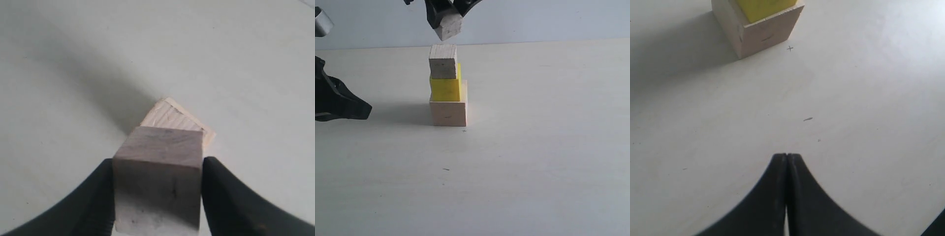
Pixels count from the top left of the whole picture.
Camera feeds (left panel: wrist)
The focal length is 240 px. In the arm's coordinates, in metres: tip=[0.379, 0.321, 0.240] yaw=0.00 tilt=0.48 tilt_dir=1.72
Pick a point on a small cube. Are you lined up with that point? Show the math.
Small cube: pixel (158, 186)
Going straight down, the gripper lands at: (160, 176)
Error right in the picture ≈ 0.001 m
Error up in the picture ≈ 0.000 m
Picture right, in the arm's axes = (cos(yaw), sin(yaw)) = (cos(0.00), sin(0.00)) = (1.000, 0.000)
Picture up, in the arm's axes = (-sin(yaw), cos(yaw)) = (0.000, 1.000)
Move = error right * picture right + error up * picture up = 0.001 * (1.000, 0.000) + 0.000 * (0.000, 1.000) = (0.001, 0.000) m
Target = tip + move = (0.379, 0.321) + (0.001, 0.000) = (0.380, 0.321) m
Distance to move = sqrt(0.001^2 + 0.000^2) = 0.001 m
Lined up (within 0.02 m)? 0.001 < 0.02, so yes
